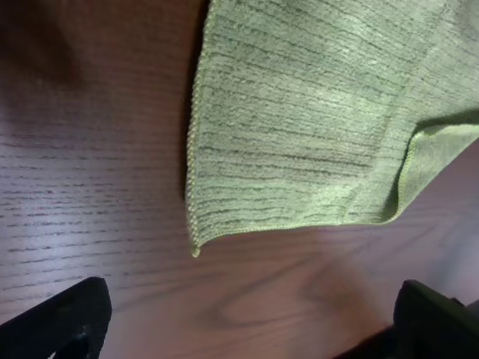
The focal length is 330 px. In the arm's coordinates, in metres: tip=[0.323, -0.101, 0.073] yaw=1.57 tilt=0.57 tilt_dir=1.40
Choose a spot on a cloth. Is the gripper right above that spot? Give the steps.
Cloth: at (349, 89)
Going straight down, the gripper lands at: (154, 169)
Error right in the image ≈ 0.123 m
Error up in the image ≈ 0.024 m
Image right, in the arm's axes = (cos(yaw), sin(yaw)) = (cos(1.57), sin(1.57)) = (0.001, 1.000)
Image up, in the arm's axes = (-sin(yaw), cos(yaw)) = (-1.000, 0.001)
Move = error right × image right + error up × image up = 0.123 × (0.001, 1.000) + 0.024 × (-1.000, 0.001) = (-0.024, 0.123) m
Target = tip + move = (0.323, -0.101) + (-0.024, 0.123) = (0.299, 0.022) m
Distance to move = √((-0.024)² + 0.123²) = 0.125 m
Lined up (within 0.02 m)? 0.125 ≥ 0.02, so no
